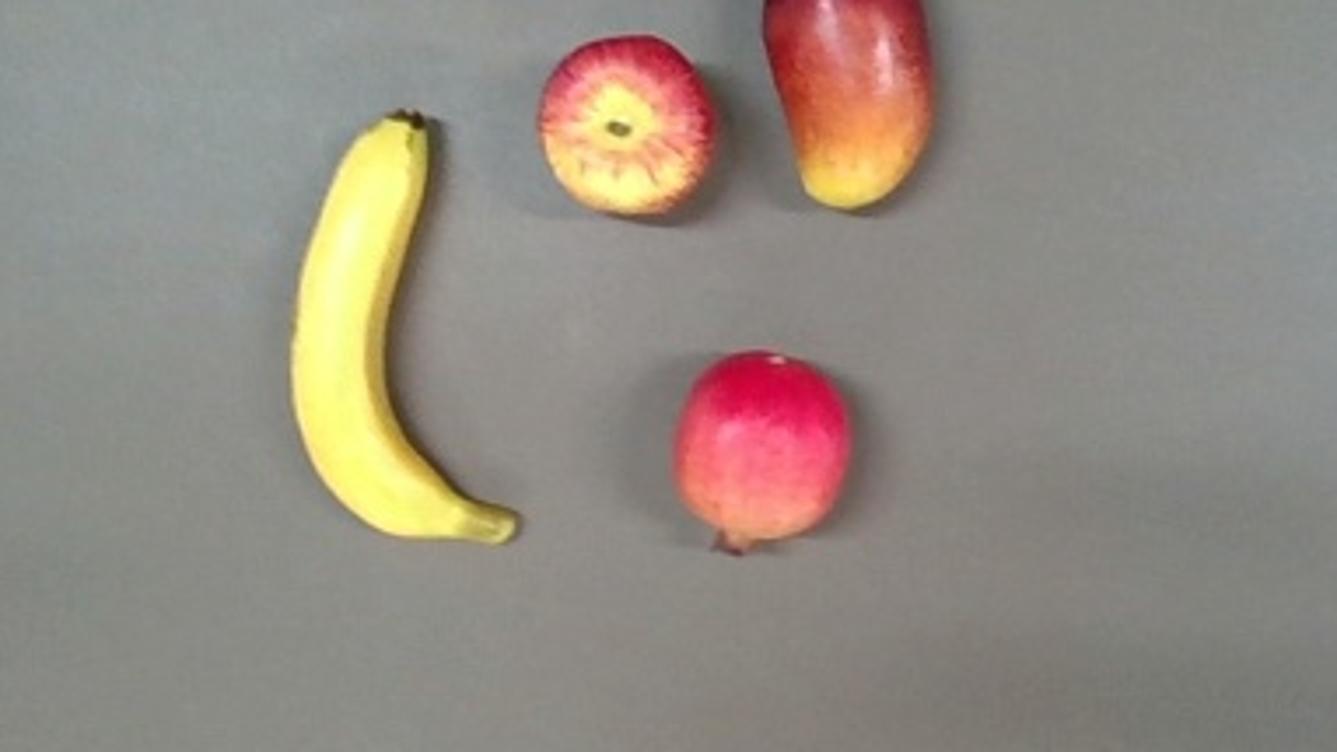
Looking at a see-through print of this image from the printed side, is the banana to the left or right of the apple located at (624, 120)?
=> Left.
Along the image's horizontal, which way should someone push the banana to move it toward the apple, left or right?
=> Right.
